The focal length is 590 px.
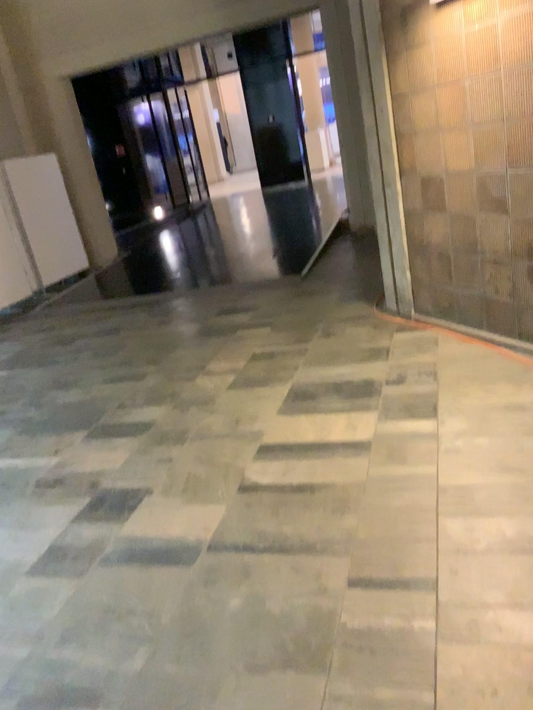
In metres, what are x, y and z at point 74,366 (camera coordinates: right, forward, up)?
(-1.59, 4.95, -0.16)

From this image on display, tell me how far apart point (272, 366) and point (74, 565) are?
80.6 inches

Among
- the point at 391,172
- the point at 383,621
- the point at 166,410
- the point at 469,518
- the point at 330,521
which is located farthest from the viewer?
the point at 391,172

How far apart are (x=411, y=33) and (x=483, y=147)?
92 centimetres

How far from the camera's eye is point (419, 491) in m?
2.46

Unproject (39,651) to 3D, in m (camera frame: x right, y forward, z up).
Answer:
(-0.78, 2.03, -1.05)

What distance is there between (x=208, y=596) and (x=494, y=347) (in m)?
2.45

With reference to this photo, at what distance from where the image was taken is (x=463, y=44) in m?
3.25

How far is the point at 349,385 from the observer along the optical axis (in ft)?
11.8

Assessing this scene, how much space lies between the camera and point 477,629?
1.77 metres

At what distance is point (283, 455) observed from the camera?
2967mm

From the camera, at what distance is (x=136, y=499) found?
9.29 ft

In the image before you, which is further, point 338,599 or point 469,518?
point 469,518

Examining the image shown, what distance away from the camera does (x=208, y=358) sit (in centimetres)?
458

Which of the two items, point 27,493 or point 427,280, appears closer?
point 27,493

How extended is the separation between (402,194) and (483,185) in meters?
0.79

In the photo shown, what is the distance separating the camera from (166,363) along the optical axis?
4.63 metres

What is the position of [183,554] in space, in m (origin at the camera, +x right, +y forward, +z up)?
(-0.33, 2.38, -0.83)

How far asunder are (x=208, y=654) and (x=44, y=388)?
3.21 meters

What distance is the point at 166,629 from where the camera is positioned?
2.01 meters

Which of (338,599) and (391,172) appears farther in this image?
(391,172)

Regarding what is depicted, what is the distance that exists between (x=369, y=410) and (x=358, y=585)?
4.36ft

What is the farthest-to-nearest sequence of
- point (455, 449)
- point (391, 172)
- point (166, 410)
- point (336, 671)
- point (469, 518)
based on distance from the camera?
1. point (391, 172)
2. point (166, 410)
3. point (455, 449)
4. point (469, 518)
5. point (336, 671)
